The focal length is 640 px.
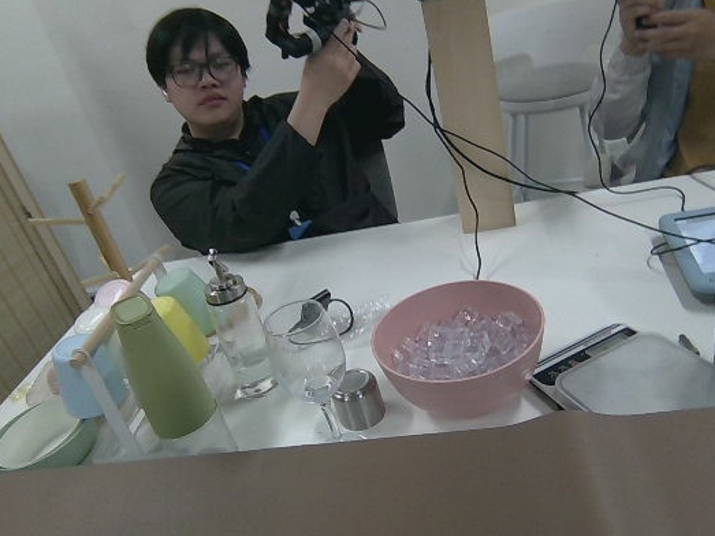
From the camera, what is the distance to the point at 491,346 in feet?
2.35

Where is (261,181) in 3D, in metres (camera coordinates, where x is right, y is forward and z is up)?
(-0.171, 1.152, 0.155)

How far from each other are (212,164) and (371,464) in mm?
895

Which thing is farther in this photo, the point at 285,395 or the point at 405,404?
the point at 285,395

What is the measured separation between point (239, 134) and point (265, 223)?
27.5cm

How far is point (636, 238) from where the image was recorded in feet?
3.17

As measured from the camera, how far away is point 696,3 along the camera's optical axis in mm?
1234

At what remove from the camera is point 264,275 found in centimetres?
117.9

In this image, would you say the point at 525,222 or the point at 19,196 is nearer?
the point at 525,222

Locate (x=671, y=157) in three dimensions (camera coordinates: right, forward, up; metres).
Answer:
(0.666, 1.333, 0.233)

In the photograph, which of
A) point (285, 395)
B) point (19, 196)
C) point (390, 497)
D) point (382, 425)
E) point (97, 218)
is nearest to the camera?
point (390, 497)

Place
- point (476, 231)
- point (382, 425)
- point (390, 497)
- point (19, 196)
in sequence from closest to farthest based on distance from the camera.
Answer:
point (390, 497) < point (382, 425) < point (476, 231) < point (19, 196)

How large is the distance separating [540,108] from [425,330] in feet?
4.43

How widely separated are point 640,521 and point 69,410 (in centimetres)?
65.0

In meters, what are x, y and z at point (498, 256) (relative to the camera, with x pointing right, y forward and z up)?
(0.229, 1.028, 0.019)

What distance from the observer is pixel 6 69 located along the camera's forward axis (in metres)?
2.44

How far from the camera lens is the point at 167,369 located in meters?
0.65

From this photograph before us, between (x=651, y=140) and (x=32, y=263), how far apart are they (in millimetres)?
1628

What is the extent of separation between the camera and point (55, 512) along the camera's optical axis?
60.4 centimetres

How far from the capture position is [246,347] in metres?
0.82

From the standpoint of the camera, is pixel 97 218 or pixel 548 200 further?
pixel 548 200

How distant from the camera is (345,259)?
3.781 feet

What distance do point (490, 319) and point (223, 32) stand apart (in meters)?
0.82
